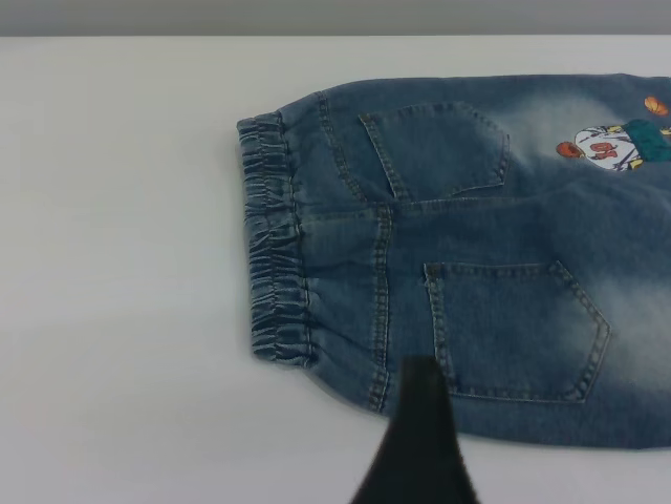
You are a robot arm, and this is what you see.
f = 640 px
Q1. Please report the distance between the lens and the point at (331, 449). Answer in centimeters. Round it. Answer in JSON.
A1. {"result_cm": 44}

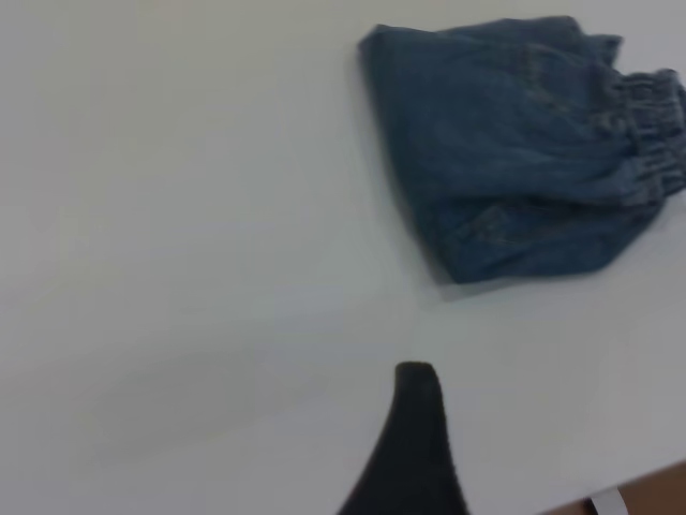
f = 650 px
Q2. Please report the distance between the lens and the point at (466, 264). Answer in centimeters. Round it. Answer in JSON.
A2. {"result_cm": 50}

